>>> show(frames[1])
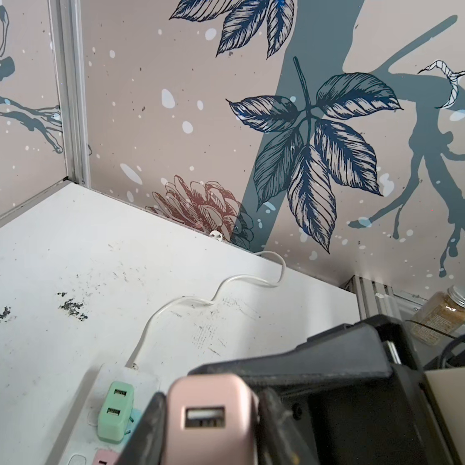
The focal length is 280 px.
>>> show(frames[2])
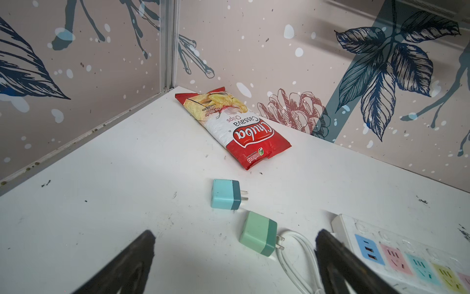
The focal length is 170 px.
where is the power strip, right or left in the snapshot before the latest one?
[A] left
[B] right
A
